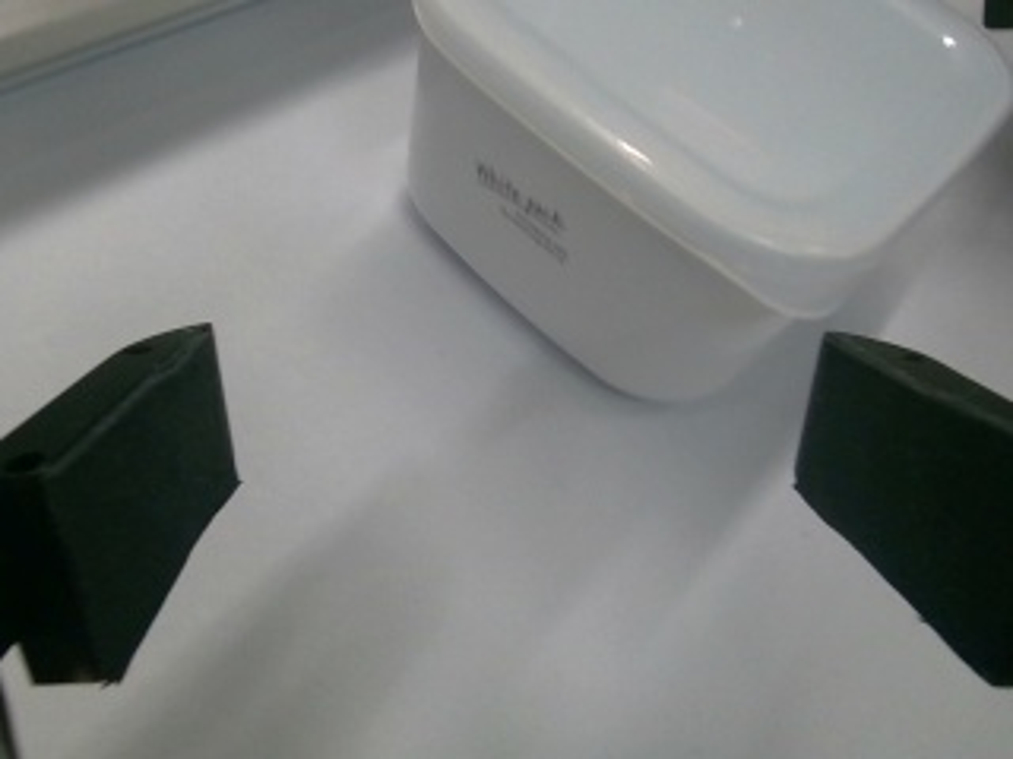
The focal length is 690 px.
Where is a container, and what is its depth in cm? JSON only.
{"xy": [685, 175], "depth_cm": 11.8}
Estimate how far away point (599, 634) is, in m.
0.14
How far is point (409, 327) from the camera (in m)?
0.17
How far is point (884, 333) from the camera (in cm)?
20.3
